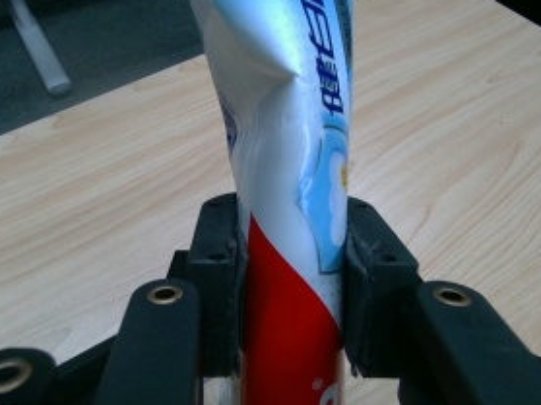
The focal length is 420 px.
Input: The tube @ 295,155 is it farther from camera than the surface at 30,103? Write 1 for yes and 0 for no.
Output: 0
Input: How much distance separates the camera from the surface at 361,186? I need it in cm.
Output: 31.5cm.
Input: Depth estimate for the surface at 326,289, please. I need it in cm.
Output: 8.5cm.
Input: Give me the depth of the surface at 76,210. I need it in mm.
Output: 280mm.
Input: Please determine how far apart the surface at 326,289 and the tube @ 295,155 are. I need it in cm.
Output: 2.7cm.
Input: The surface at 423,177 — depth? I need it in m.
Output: 0.325m.
